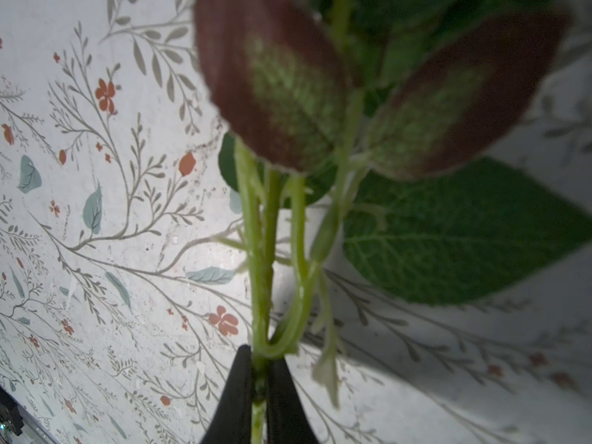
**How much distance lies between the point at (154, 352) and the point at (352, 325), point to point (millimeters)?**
124

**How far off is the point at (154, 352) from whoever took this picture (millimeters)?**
143

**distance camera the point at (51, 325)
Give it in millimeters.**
186

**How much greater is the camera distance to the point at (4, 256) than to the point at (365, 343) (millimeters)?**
88

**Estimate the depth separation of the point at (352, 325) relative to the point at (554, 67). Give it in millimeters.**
34

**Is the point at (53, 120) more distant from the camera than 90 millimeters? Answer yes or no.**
yes

